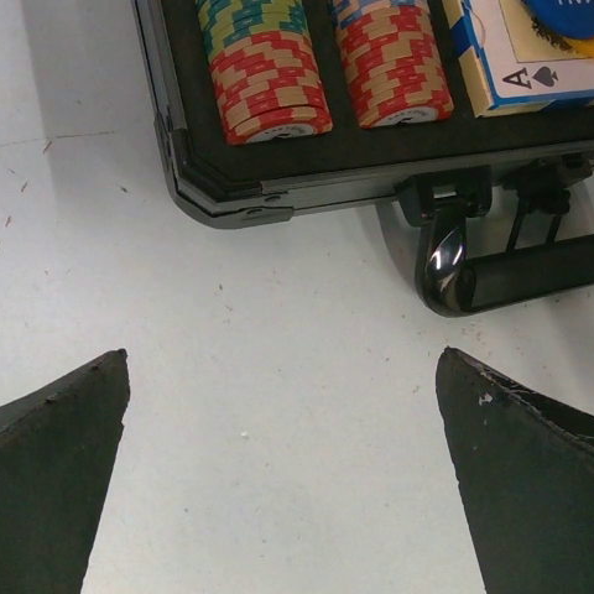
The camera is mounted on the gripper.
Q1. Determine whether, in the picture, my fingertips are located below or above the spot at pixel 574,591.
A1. Above

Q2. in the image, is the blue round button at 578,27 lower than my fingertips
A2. No

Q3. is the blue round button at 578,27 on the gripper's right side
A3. Yes

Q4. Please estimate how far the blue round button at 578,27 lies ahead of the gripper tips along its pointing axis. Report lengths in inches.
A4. 5.6 inches

